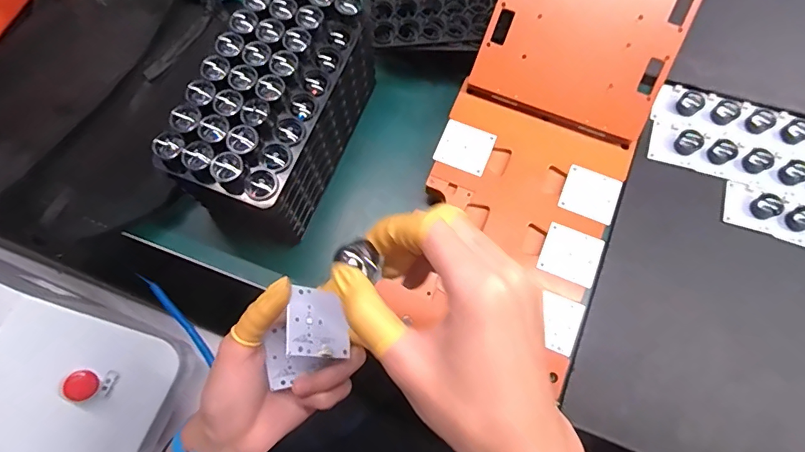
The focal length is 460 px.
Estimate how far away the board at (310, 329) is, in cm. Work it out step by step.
Opposite edges: (315, 289), (315, 359)
Real size ~ 4.5 cm
Size in pixels = 359 - 289 = 70 px
Distance from the camera = focal length * real size / size in pixels = 460 * 4.5 / 70 = 29.6 cm
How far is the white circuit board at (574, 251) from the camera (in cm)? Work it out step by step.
Opposite edges: (542, 245), (598, 266)
Real size ~ 5.1 cm
Size in pixels = sqrt((598 - 542)**2 + (266 - 245)**2) = 60 px
Distance from the camera = focal length * real size / size in pixels = 460 * 5.1 / 60 = 39.1 cm
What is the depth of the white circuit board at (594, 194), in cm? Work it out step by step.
Opposite edges: (563, 184), (616, 204)
Real size ~ 5.1 cm
Size in pixels = sqrt((616 - 563)**2 + (204 - 184)**2) = 57 px
Distance from the camera = focal length * real size / size in pixels = 460 * 5.1 / 57 = 41.2 cm
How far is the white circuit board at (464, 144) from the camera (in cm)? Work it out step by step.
Opposite edges: (440, 138), (489, 156)
Real size ~ 4.9 cm
Size in pixels = sqrt((489 - 440)**2 + (156 - 138)**2) = 52 px
Distance from the camera = focal length * real size / size in pixels = 460 * 4.9 / 52 = 43.3 cm
